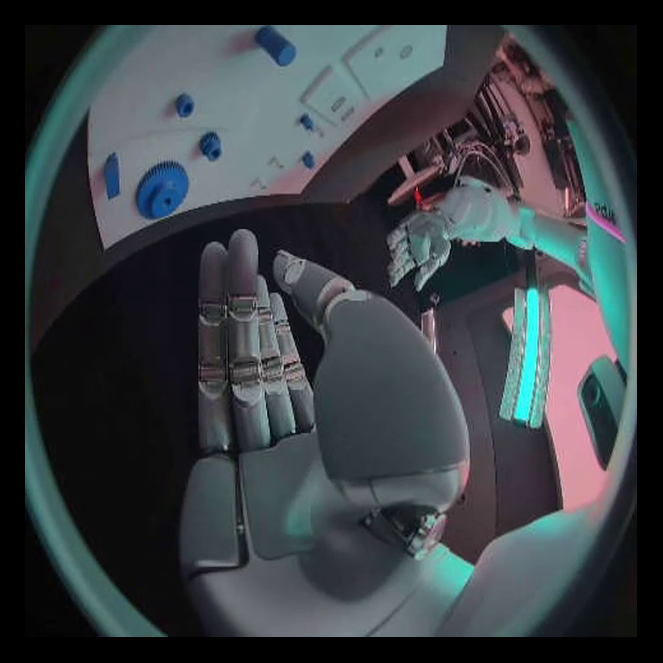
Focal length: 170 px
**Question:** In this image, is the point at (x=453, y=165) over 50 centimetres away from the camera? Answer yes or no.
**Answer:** yes

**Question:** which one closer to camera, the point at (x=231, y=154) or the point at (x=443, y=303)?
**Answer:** point at (x=231, y=154)

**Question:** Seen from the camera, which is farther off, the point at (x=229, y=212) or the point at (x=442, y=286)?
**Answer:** point at (x=442, y=286)

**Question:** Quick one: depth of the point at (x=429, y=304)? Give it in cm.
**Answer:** 233.4

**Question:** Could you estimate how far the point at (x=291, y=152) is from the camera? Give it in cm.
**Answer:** 22.1

